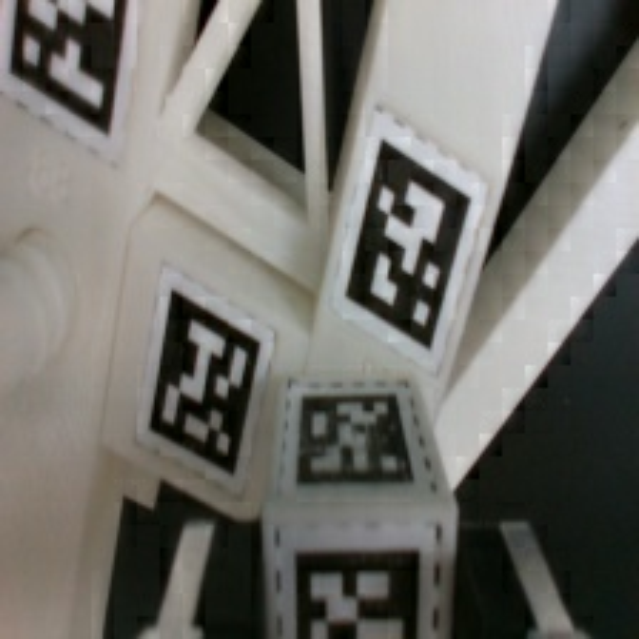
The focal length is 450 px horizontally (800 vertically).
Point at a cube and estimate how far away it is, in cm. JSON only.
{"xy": [360, 526], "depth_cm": 6.8}
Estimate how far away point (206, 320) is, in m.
0.096
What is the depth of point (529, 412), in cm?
21.1
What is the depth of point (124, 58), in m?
0.085
